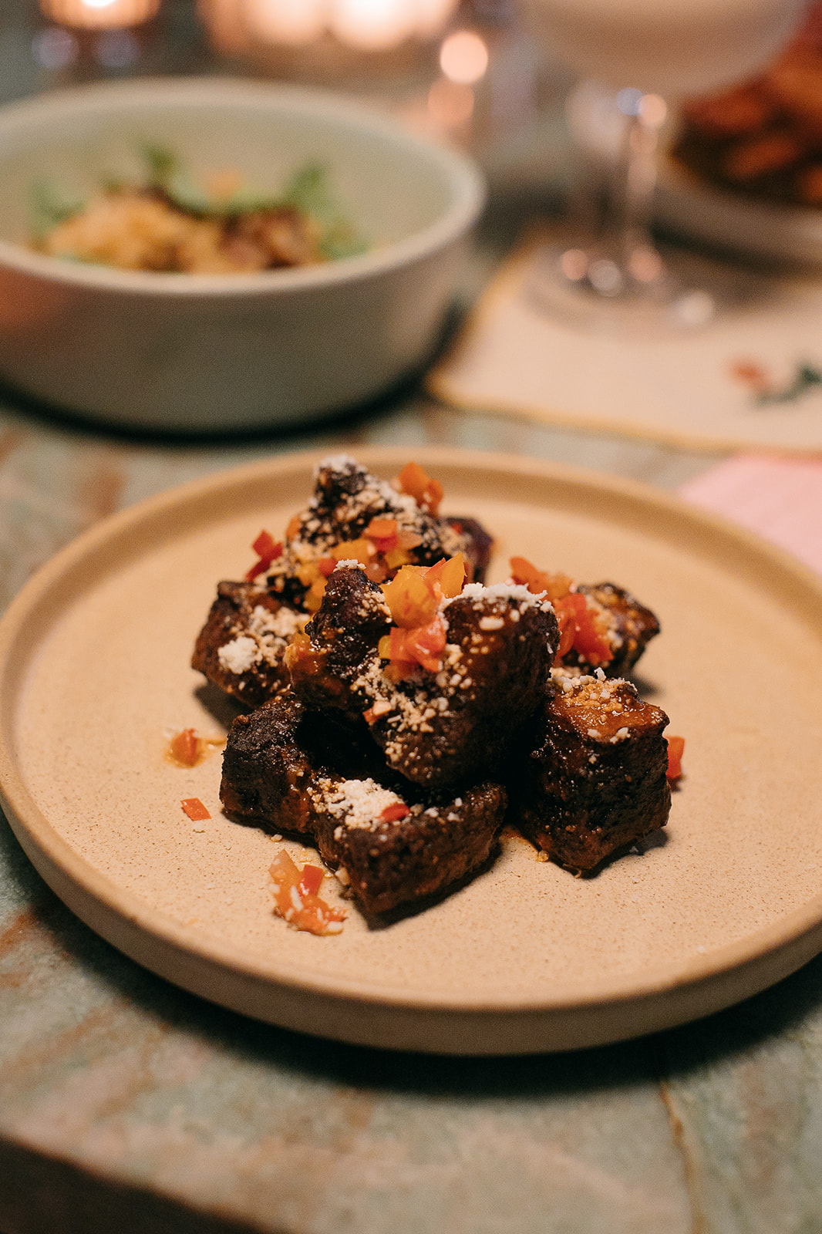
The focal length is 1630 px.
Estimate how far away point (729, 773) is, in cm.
38.1
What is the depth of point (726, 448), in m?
0.533
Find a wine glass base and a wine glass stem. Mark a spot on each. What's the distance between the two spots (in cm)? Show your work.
Wine glass base: pixel (618, 291), depth ≈ 62.8 cm
Wine glass stem: pixel (635, 194), depth ≈ 63.4 cm
Gap across the image ≈ 4.0 cm
Depth gap = 63.4 − 62.8 = 0.6 cm
Straight-line distance = √(gap across the image² + depth gap²) = √(4.0² + 0.6²) = 4.0 cm
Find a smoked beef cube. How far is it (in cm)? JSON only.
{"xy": [439, 701], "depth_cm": 34.1}
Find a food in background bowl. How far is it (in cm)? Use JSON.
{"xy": [195, 220], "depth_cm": 54.5}
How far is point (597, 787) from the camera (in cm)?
35.0
